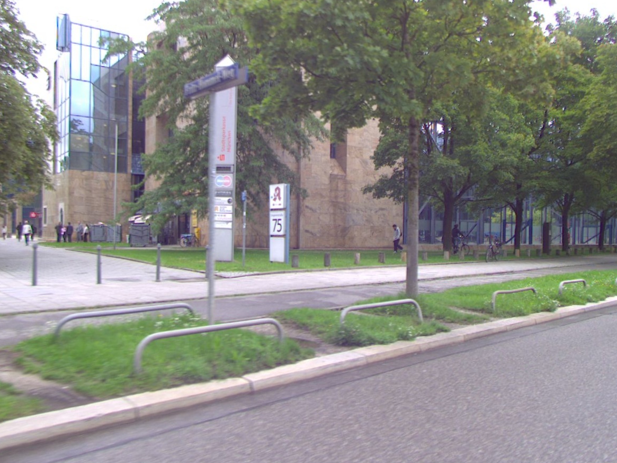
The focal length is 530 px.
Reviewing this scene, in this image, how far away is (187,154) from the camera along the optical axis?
24.6m

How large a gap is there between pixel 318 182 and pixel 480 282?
21.1 metres

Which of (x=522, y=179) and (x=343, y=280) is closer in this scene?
(x=343, y=280)

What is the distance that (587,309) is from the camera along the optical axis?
11.1 metres

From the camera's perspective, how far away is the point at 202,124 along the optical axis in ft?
86.7

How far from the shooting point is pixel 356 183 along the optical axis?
121 feet

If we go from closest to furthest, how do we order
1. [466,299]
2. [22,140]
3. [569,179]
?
1. [466,299]
2. [22,140]
3. [569,179]

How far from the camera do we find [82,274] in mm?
14570

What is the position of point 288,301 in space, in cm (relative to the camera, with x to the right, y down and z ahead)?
(-38, 129, 1000)

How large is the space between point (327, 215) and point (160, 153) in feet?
45.6

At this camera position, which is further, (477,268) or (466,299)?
(477,268)

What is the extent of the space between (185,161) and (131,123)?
82.8ft

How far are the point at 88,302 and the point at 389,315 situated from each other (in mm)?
5012

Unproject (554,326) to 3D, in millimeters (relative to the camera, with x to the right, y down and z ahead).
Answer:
(4146, 1545, 9066)

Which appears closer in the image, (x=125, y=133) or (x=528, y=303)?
(x=528, y=303)

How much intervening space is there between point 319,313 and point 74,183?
141ft

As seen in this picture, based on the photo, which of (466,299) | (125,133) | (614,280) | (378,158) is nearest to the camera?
(466,299)

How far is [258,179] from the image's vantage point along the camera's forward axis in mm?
27283

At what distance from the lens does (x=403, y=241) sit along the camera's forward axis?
130 ft

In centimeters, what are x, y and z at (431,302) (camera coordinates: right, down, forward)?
(221, 123, 957)

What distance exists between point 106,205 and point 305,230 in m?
22.3

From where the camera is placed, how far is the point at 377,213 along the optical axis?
3821 centimetres

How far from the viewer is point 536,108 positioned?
1117 inches
